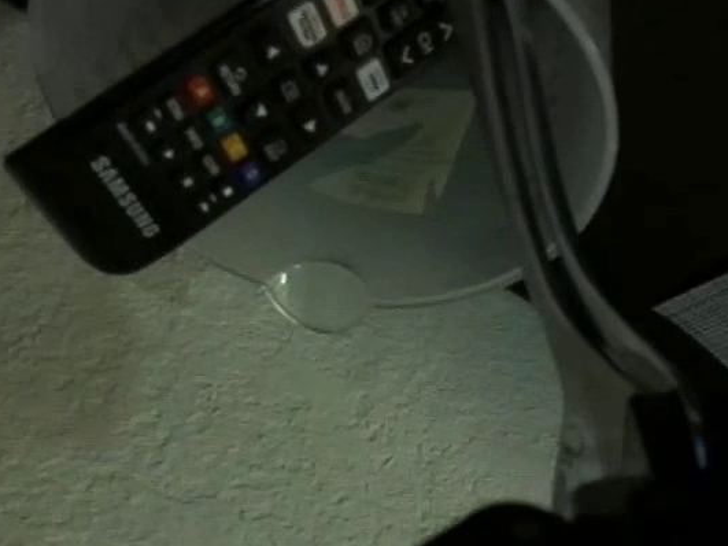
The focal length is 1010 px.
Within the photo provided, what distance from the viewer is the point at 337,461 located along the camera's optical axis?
14.69 inches

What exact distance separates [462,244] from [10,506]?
0.162 m

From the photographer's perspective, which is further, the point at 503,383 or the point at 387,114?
the point at 503,383

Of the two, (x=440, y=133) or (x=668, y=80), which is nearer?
(x=440, y=133)

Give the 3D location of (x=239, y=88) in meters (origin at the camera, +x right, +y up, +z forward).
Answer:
(-0.029, 0.044, 0.254)

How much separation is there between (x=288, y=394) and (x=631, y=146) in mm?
156

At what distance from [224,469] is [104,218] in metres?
0.126

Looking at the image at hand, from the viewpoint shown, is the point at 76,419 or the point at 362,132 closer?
the point at 362,132

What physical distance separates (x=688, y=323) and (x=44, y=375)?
0.843ft

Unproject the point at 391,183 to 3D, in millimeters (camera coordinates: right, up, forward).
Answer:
(8, 25, 291)

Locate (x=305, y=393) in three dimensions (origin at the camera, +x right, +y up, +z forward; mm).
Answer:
(-22, -45, 382)

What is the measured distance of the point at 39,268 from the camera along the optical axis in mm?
360

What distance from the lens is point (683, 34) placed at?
323 mm

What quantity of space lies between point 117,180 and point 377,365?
173 mm

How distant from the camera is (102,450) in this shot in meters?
0.337

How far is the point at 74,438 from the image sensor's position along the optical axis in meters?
0.335

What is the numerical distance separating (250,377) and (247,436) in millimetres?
23

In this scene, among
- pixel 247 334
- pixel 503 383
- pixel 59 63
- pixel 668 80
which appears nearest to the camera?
pixel 59 63

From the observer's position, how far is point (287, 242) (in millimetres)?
283

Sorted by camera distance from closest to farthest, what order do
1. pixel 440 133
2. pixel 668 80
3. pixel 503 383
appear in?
pixel 440 133 → pixel 668 80 → pixel 503 383

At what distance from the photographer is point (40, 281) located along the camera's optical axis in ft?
1.172

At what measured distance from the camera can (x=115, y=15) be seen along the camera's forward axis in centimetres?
25.0

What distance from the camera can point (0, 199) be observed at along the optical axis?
0.366 meters
